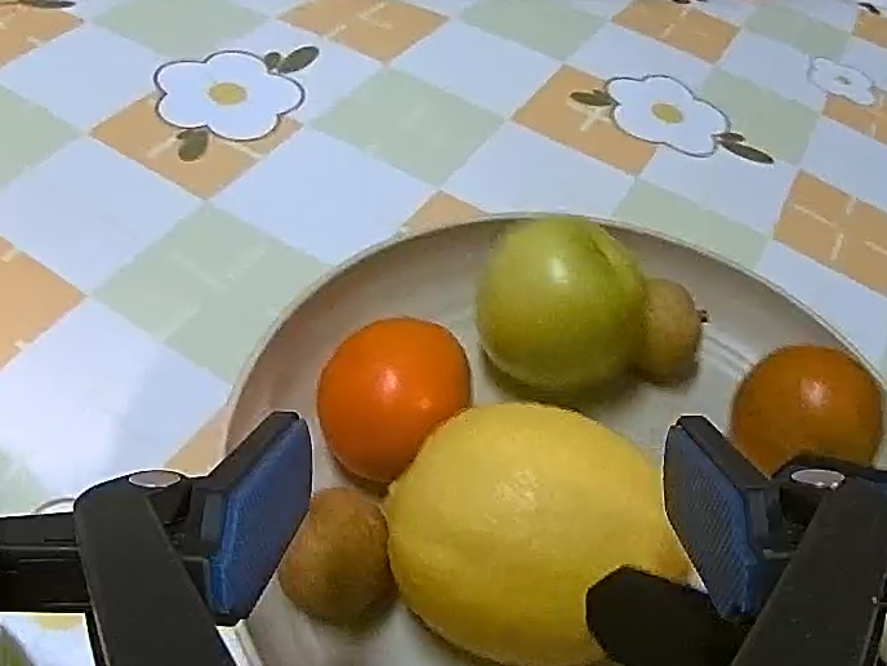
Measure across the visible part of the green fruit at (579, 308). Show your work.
Real size ≈ 4.5 cm
Endpoints: (477, 295), (640, 316)
Apparent size = √((640 − 477)² + (316 − 295)²) = 164 px
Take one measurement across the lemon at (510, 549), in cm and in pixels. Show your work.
Real size ≈ 5.8 cm
Endpoints: (429, 626), (626, 440)
Apparent size = √((626 − 429)² + (626 − 440)²) = 271 px
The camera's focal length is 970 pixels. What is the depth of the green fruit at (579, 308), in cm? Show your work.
Depth = focal length × real size / apparent size = 970 × 4.5 / 164 = 26.6 cm
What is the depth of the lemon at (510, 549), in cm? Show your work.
Depth = focal length × real size / apparent size = 970 × 5.8 / 271 = 20.8 cm
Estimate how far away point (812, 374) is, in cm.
24.8
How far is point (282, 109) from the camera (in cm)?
35.5
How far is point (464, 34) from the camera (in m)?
0.42
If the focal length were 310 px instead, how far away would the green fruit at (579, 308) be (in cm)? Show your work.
Depth = focal length × real size / apparent size = 310 × 4.5 / 164 = 8.5 cm
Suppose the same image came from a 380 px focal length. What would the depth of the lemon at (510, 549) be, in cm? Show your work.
Depth = focal length × real size / apparent size = 380 × 5.8 / 271 = 8.1 cm
